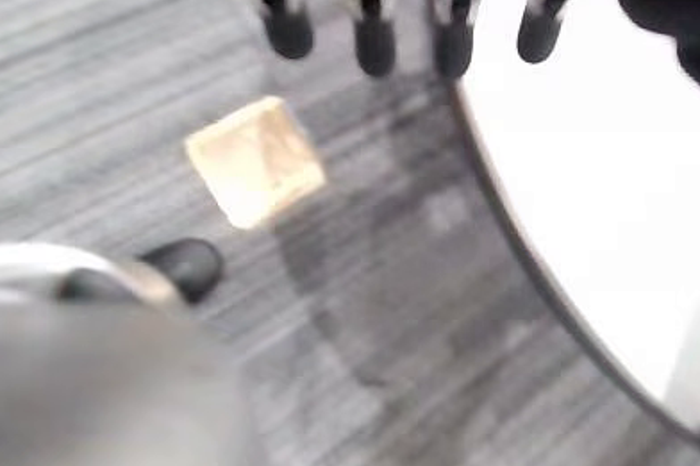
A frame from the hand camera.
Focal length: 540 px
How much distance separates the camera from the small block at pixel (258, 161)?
57.9 centimeters or so.

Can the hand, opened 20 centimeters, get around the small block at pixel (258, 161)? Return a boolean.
True

